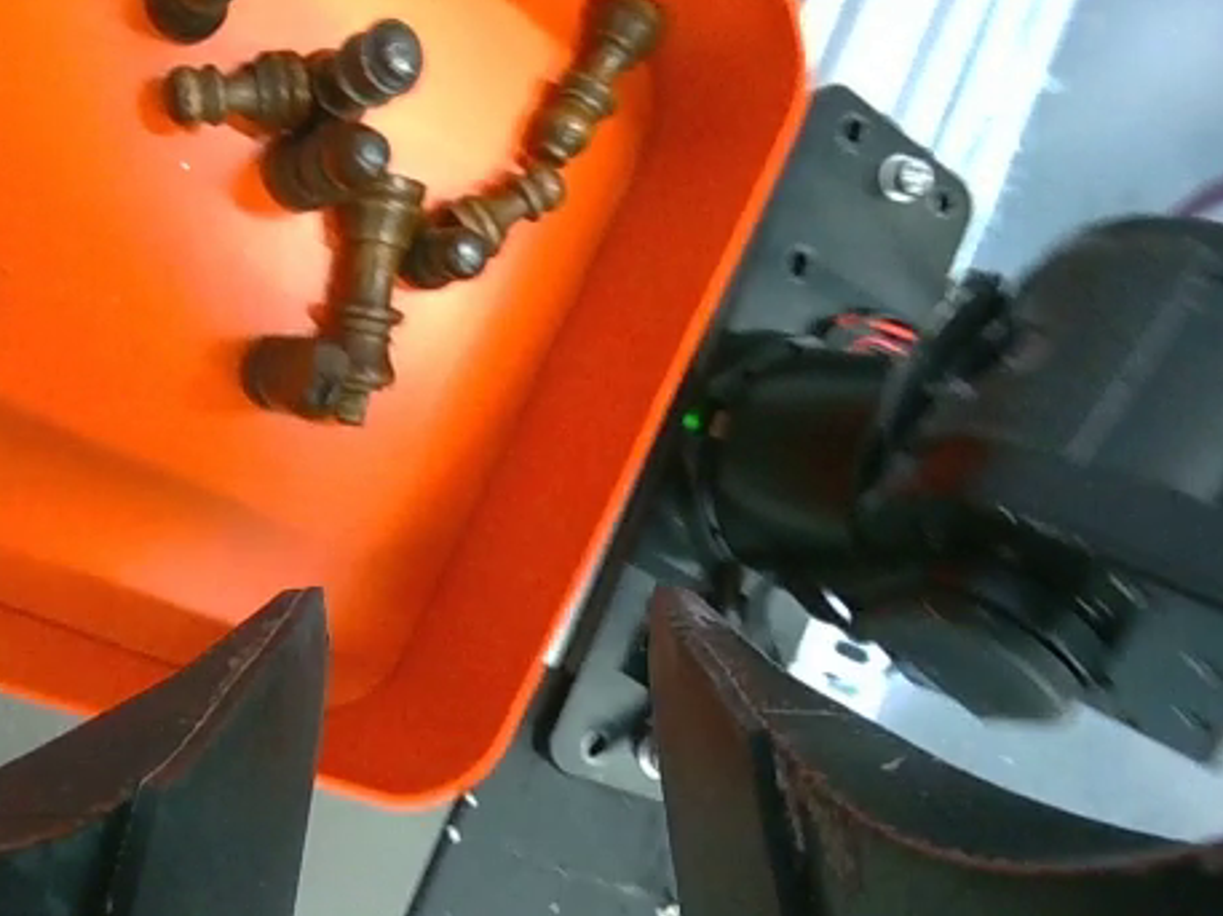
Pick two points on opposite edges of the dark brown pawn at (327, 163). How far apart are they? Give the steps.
True span: about 1.5 cm
Opposite edges: (314, 129), (342, 202)
Span in the image = sqrt((342 - 314)^2 + (202 - 129)^2) = 78 px
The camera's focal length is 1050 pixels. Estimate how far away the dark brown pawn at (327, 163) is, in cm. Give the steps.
Distance = focal length * true span / span in the image = 1050 * 1.5 / 78 = 20.2 cm
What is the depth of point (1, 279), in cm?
20.5
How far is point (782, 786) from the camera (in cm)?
8.0
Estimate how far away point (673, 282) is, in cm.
22.8
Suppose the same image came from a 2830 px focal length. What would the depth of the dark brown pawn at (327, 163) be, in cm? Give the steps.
Distance = focal length * true span / span in the image = 2830 * 1.5 / 78 = 54.4 cm
